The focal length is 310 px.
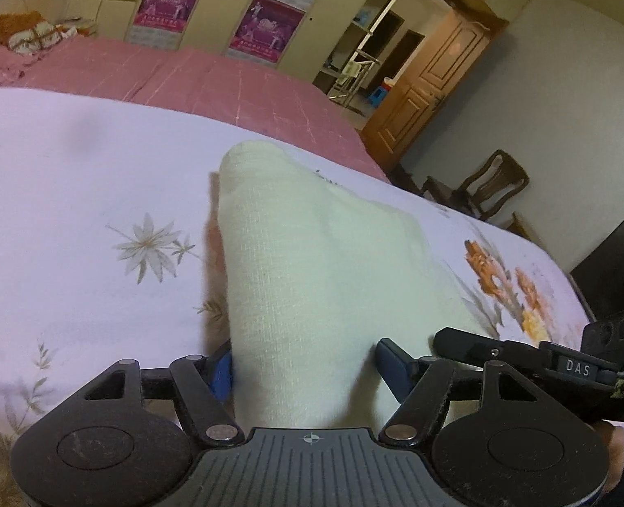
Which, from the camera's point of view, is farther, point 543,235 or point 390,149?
point 390,149

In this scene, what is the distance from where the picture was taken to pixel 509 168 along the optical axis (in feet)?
6.480

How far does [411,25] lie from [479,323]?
6167mm

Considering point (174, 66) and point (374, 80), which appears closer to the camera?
point (174, 66)

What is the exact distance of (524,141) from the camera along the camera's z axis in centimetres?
187.8

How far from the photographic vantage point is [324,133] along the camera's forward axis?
114.9 centimetres

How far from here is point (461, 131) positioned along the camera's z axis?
7.917 ft

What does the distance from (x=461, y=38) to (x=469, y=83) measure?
47.5 cm

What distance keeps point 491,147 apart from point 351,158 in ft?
5.891

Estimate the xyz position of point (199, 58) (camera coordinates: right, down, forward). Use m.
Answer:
(-0.541, -0.956, 1.195)

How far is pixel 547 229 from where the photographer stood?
171.3 cm

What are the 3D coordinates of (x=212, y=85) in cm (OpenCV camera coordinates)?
(-37.9, -65.1, 100.7)

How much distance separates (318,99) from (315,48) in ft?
2.535

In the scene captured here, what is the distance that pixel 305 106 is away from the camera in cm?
128.2

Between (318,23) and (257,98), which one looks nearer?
(257,98)

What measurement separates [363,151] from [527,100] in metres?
1.856

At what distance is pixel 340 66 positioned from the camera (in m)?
2.432

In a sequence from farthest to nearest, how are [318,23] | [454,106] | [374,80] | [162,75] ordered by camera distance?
[374,80]
[454,106]
[318,23]
[162,75]

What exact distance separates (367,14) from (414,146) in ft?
4.664

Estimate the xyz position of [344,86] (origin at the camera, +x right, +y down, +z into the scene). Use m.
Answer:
(0.471, -2.404, 3.939)

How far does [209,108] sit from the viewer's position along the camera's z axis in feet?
2.812

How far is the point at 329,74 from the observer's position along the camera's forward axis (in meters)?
2.317

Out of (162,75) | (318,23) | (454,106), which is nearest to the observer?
(162,75)
